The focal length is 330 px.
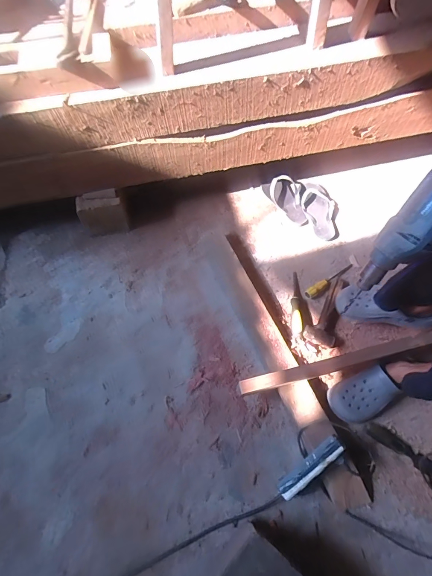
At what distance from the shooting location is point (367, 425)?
89.2cm

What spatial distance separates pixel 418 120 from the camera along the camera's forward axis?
3.611 ft

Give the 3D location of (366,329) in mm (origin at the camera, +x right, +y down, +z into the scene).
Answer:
(468, 130, 1023)

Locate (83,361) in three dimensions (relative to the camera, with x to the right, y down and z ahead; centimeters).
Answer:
(-39.4, 21.8, 97.5)

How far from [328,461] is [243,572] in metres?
0.29

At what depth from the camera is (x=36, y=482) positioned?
0.85 m

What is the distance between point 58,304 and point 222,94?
79.1 cm

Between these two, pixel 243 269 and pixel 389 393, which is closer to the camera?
pixel 389 393

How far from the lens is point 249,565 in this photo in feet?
2.20

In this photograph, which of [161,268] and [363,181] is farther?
[363,181]

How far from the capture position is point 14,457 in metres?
0.87

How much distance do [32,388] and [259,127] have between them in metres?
1.01

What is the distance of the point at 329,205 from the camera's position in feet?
3.94

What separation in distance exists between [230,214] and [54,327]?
0.70m

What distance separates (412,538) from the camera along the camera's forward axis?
803 mm

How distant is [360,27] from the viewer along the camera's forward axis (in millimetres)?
867

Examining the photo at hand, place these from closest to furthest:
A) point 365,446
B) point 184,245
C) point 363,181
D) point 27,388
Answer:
point 365,446 < point 27,388 < point 184,245 < point 363,181

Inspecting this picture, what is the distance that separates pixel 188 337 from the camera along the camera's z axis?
1.01 meters

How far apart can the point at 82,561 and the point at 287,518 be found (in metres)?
0.50

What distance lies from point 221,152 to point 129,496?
3.285ft

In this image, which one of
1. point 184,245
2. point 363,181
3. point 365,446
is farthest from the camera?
point 363,181

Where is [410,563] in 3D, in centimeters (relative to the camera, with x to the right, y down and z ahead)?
(46.0, 65.4, 77.9)

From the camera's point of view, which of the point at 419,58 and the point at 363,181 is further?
the point at 363,181
